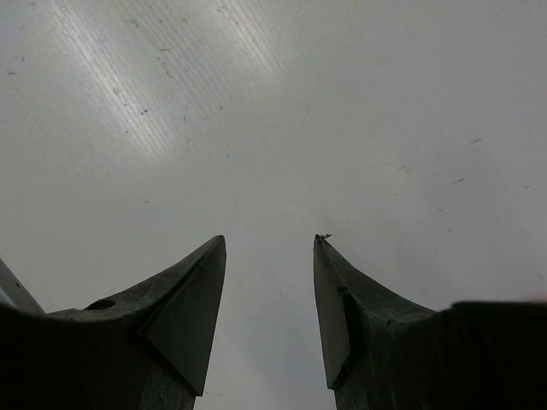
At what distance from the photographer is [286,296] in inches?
11.85

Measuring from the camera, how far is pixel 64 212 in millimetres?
286

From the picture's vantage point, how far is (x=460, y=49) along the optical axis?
0.270 metres

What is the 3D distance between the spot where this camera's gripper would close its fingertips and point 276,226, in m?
0.142

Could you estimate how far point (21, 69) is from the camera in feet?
0.876

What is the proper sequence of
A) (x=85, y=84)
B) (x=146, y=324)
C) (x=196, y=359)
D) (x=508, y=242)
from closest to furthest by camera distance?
(x=146, y=324) < (x=196, y=359) < (x=85, y=84) < (x=508, y=242)

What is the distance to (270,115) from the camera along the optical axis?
0.906 feet

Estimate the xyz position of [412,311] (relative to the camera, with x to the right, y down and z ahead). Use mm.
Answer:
(28, 23, 71)

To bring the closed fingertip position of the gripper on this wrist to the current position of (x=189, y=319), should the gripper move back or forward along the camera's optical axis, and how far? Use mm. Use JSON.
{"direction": "back", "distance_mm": 56}

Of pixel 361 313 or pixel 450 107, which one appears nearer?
pixel 361 313

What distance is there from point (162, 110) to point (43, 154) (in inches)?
4.24

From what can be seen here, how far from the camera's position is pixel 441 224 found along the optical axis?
0.292 meters

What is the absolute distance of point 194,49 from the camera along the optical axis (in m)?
0.267

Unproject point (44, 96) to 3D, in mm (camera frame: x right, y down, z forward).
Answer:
(-193, -87, 270)

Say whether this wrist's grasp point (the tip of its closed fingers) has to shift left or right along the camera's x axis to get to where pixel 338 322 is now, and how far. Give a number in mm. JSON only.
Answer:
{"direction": "right", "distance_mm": 19}

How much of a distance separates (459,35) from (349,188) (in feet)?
0.496

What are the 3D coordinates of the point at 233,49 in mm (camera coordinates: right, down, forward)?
(-37, -123, 268)

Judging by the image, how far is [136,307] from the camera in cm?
7.2

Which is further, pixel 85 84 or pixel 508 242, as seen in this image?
pixel 508 242

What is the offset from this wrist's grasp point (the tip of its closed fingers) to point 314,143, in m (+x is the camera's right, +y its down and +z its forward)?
(0.033, -0.069, 0.131)

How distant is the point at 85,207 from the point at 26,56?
12.8 centimetres

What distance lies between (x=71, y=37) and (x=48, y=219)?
0.151 metres

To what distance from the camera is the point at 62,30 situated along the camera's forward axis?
0.263 metres

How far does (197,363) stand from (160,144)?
21.4 cm

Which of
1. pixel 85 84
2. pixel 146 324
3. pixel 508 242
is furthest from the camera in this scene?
pixel 508 242

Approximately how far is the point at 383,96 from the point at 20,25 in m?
0.294

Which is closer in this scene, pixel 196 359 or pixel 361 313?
pixel 361 313
